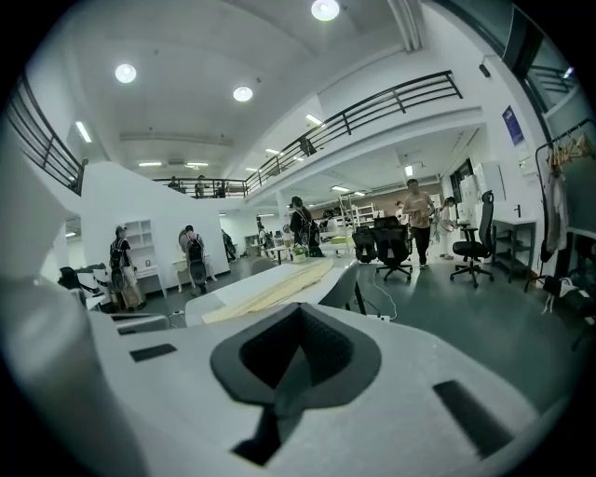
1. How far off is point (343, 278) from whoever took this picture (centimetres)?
79.6 centimetres from the camera.
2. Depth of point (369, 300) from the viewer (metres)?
It's 1.617 metres away.
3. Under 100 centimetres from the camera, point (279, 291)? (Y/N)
Y.
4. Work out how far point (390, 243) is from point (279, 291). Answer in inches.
approx 69.4 inches
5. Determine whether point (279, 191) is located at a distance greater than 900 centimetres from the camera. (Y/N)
N.
